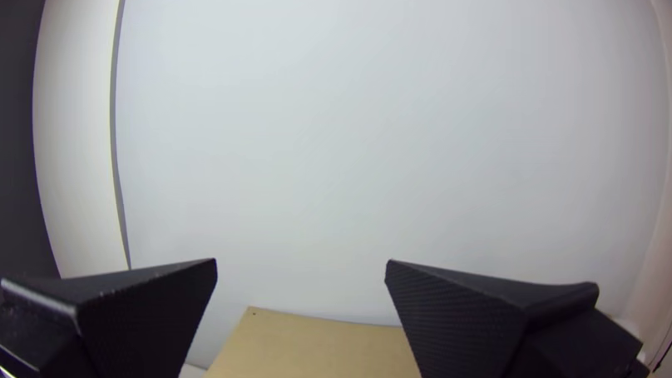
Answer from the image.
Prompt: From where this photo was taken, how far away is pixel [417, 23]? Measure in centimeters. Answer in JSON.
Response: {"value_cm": 49.0}

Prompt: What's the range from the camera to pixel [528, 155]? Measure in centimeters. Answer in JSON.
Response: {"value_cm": 53.1}

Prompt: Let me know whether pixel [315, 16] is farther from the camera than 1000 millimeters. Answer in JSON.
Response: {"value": false}

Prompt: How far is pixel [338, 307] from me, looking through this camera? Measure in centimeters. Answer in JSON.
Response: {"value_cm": 65.3}

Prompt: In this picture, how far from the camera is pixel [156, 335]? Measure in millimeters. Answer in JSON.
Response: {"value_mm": 55}

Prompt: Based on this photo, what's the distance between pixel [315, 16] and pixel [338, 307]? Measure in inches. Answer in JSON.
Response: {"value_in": 25.6}

